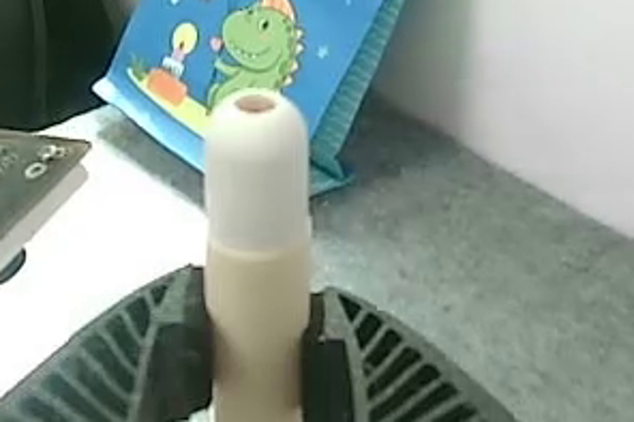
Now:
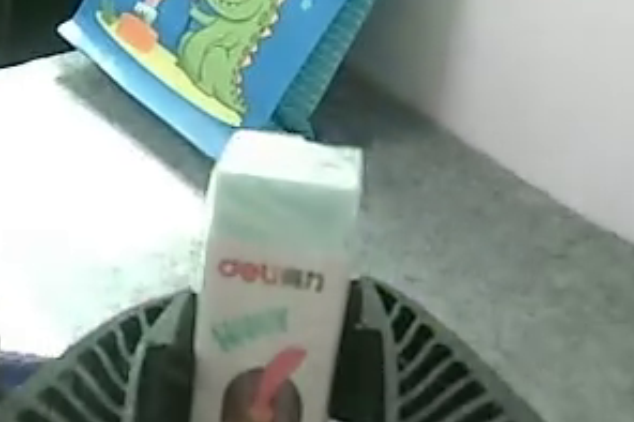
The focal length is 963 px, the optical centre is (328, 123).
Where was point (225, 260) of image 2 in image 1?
moved
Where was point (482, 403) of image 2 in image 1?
on the gripper
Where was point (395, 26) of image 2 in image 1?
[411, 56]
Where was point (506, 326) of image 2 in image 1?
[538, 347]
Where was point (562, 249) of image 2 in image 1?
[587, 264]
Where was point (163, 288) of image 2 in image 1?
hidden
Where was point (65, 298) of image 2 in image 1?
hidden
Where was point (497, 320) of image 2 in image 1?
[530, 342]
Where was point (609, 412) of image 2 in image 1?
out of view
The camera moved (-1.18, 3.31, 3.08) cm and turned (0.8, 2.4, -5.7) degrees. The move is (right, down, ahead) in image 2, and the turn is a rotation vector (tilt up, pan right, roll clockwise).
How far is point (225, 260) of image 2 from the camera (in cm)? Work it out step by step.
Same point in image 1: it moved, so can't triangulate
Estimated depth ≈ 11.7 cm
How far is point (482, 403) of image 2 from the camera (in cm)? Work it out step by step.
Same point in image 1: it moves with the camera, so can't triangulate
Estimated depth ≈ 10.1 cm
